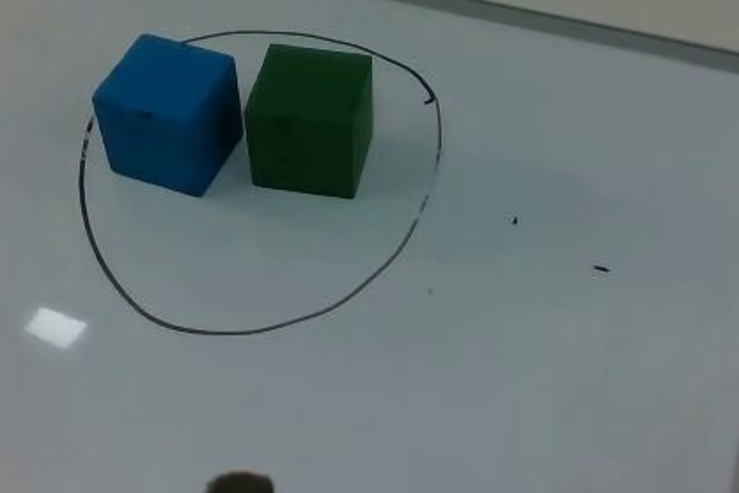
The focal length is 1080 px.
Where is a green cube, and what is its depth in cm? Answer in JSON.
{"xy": [312, 116], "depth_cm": 47.0}
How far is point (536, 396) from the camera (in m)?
0.44
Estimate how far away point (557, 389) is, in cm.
43.8
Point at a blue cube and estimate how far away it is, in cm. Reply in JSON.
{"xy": [169, 112], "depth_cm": 47.7}
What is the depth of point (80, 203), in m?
0.52
